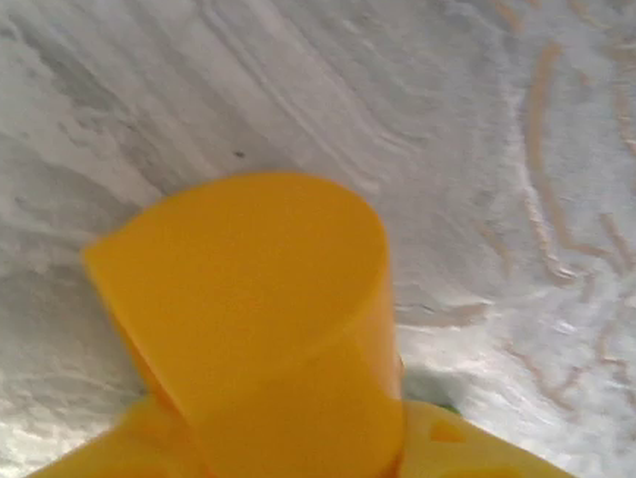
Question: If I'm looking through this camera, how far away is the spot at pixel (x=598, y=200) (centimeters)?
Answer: Roughly 10.6 centimeters from the viewpoint.

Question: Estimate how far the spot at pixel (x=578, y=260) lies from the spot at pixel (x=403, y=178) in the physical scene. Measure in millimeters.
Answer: ~48 millimeters

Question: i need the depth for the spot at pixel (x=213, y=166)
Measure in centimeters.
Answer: Around 7.5 centimeters.

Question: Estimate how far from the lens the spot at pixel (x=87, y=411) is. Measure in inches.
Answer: Approximately 3.6 inches.

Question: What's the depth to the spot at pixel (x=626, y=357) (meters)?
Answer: Roughly 0.142 meters.

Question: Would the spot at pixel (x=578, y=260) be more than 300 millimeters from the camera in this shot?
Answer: no

